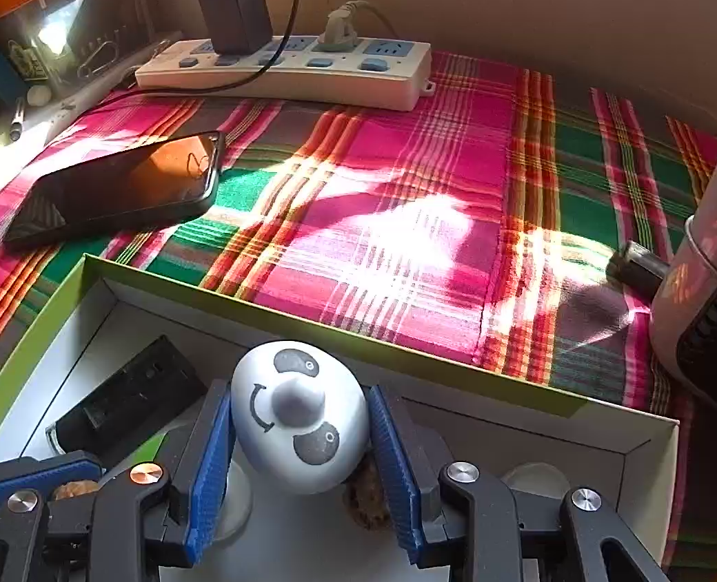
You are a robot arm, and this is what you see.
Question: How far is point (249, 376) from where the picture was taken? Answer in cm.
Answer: 10.9 centimetres

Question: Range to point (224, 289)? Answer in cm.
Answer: 18.6 centimetres

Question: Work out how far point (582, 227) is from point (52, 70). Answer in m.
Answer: 0.525 metres

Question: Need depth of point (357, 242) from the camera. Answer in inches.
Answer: 7.9 inches

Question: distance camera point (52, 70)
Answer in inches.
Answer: 13.3 inches

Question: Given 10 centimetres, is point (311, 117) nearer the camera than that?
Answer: no

